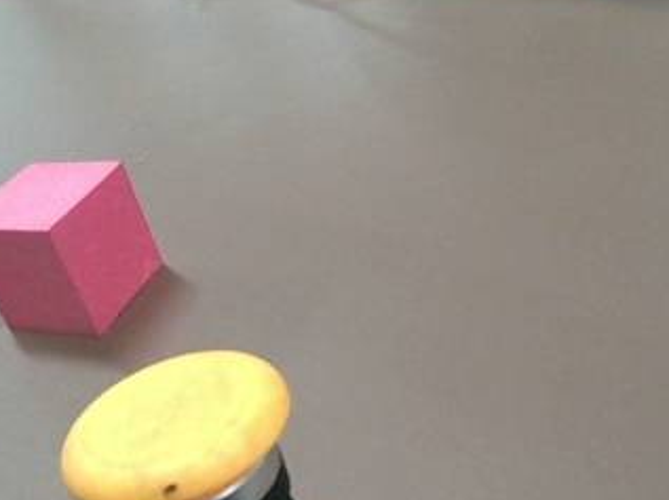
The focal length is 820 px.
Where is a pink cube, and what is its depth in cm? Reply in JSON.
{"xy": [62, 247], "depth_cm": 35.0}
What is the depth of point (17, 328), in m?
0.400
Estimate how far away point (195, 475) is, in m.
0.112
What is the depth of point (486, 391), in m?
0.292
